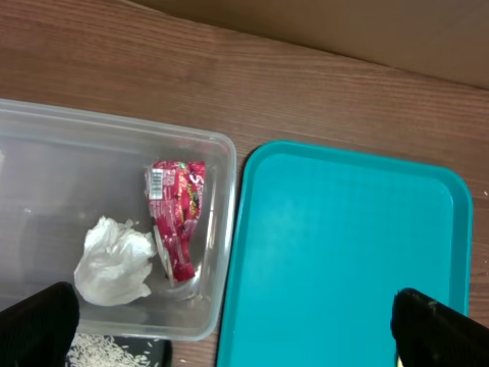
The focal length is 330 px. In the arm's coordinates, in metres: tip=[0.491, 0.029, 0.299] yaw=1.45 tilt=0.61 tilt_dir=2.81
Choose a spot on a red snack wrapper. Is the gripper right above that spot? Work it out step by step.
Red snack wrapper: at (175, 177)
Spot straight below the gripper: (196, 248)
Error right in the picture ≈ -0.027 m
Error up in the picture ≈ 0.079 m
Picture right, in the arm's axes = (cos(yaw), sin(yaw)) = (cos(1.45), sin(1.45)) = (0.121, 0.993)
Picture up, in the arm's axes = (-sin(yaw), cos(yaw)) = (-0.993, 0.121)
Move = error right * picture right + error up * picture up = -0.027 * (0.121, 0.993) + 0.079 * (-0.993, 0.121) = (-0.082, -0.017) m
Target = tip + move = (0.491, 0.029) + (-0.082, -0.017) = (0.409, 0.012) m
Distance to move = sqrt((-0.082)^2 + (-0.017)^2) = 0.084 m
Lined up (within 0.02 m)? 0.084 >= 0.02, so no
